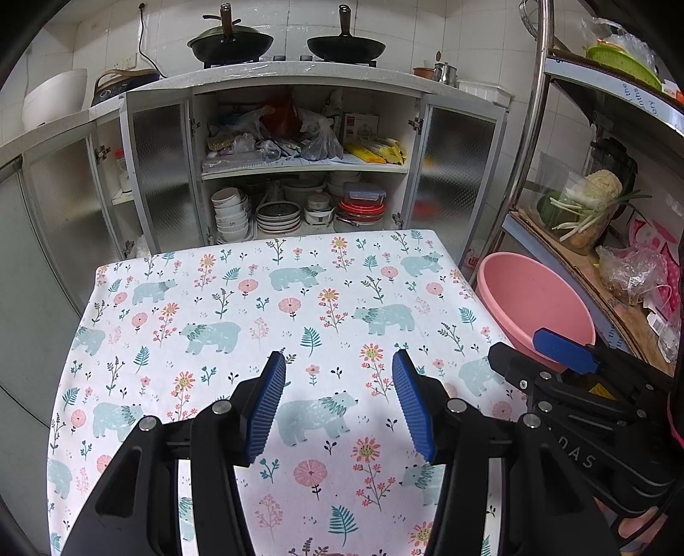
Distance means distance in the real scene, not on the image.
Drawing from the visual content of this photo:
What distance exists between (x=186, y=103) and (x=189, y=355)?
734 mm

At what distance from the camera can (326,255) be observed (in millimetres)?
337

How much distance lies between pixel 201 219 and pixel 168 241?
1.048ft

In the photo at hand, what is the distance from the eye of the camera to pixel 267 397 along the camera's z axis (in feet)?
0.307

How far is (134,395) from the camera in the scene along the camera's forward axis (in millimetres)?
171

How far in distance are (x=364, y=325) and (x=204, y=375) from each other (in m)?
0.162

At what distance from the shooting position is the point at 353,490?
0.481 ft

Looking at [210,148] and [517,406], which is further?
[210,148]

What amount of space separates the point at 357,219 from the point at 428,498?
1.021 meters

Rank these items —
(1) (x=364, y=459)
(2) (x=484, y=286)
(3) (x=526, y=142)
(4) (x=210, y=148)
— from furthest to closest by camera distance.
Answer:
(4) (x=210, y=148), (3) (x=526, y=142), (2) (x=484, y=286), (1) (x=364, y=459)

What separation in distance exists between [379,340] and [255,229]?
0.969 meters

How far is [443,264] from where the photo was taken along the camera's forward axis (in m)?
0.342

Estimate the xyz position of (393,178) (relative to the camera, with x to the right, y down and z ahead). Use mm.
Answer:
(222, -467, 1015)

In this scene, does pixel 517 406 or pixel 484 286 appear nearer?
pixel 517 406

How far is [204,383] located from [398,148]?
3.271 feet

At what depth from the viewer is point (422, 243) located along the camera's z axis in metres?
0.375

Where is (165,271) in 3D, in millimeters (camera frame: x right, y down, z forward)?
(-227, -25, 287)

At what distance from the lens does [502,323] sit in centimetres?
26.8

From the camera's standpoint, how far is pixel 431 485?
148mm

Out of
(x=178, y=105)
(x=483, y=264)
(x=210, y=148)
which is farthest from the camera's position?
(x=210, y=148)

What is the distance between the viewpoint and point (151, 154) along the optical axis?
0.395 meters

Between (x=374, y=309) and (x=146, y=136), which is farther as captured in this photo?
(x=146, y=136)

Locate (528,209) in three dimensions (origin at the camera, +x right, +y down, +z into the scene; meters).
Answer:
(0.415, -0.180, 0.454)
